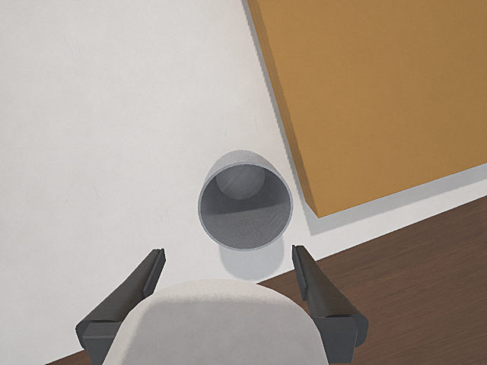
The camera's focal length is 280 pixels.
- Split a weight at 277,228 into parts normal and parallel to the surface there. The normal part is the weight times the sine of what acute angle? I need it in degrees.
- 1 degree.
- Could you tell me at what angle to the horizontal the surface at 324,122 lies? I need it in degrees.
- 0 degrees.
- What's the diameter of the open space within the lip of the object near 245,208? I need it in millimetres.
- 55 mm.
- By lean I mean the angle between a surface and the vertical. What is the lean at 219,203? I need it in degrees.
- 7 degrees.
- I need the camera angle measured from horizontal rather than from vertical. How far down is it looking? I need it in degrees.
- 74 degrees.
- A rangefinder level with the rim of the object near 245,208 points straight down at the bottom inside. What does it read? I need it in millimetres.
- 78 mm.
